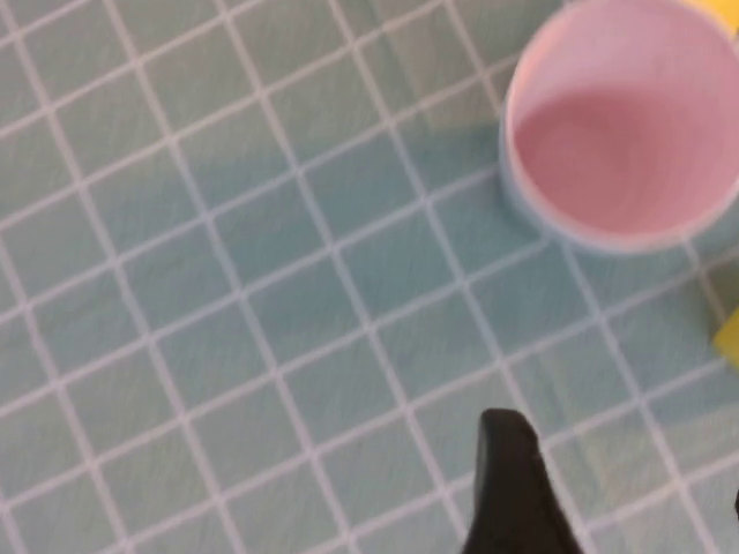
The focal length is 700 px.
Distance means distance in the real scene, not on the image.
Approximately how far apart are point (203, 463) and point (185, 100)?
172mm

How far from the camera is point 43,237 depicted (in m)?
0.340

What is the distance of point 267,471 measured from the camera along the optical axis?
0.324m

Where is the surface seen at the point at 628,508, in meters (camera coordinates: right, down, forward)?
(0.113, 0.098, 0.311)

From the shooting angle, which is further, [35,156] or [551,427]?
[35,156]

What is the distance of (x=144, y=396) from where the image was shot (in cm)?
33.1

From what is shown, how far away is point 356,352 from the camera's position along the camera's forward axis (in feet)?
1.063

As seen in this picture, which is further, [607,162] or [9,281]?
[9,281]

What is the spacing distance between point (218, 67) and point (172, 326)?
12.6cm

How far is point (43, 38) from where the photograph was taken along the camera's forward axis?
1.135 feet

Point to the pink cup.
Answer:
[624, 149]

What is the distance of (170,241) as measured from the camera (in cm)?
33.4

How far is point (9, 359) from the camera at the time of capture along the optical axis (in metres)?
0.337

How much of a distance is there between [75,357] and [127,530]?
0.277 ft

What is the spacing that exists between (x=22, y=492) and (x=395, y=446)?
0.177 m

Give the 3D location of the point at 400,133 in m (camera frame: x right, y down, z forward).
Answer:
(0.013, -0.072, 0.328)

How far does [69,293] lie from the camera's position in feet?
1.105
